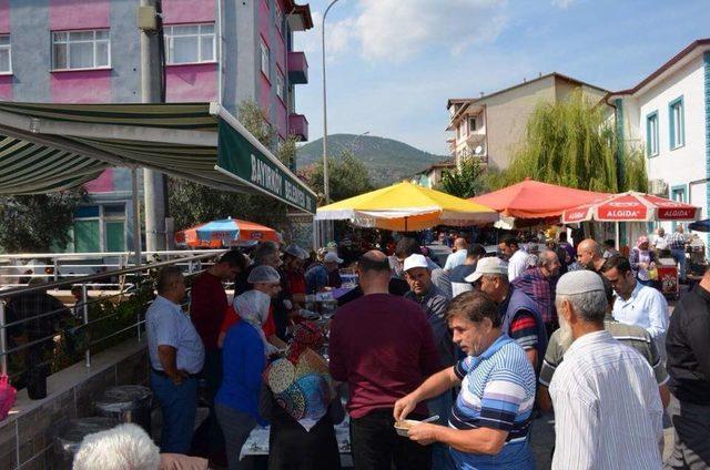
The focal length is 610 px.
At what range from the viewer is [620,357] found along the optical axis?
2.50 meters

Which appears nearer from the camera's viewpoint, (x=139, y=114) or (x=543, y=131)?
(x=139, y=114)

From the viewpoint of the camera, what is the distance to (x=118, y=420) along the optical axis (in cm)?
420

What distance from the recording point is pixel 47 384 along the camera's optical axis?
417 centimetres

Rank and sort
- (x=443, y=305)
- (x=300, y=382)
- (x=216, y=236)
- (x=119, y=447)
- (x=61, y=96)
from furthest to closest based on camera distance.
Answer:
(x=61, y=96) → (x=216, y=236) → (x=443, y=305) → (x=300, y=382) → (x=119, y=447)

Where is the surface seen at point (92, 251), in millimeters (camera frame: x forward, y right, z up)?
(21109, -9053, -555)

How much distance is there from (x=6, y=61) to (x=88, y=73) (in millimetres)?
3024

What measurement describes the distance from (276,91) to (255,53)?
4.86m

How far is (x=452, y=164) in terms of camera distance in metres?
75.6

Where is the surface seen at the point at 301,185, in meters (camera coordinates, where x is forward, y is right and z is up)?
(7.42, -0.65, 0.60)

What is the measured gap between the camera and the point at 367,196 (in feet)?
30.0

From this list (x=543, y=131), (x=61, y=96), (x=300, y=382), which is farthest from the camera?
(x=543, y=131)

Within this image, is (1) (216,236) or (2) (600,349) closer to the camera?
(2) (600,349)

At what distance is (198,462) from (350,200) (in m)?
6.73

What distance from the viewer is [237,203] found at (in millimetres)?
18703

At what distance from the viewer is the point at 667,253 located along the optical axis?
16328 mm

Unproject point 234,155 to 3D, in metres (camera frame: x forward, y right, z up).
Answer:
(3.71, -0.73, 0.48)

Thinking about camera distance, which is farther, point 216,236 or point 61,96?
point 61,96

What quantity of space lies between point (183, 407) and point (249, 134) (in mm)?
2264

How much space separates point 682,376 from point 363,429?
199 centimetres

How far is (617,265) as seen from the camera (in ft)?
17.0

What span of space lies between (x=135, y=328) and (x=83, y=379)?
72.4 inches

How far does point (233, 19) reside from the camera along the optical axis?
70.1 feet
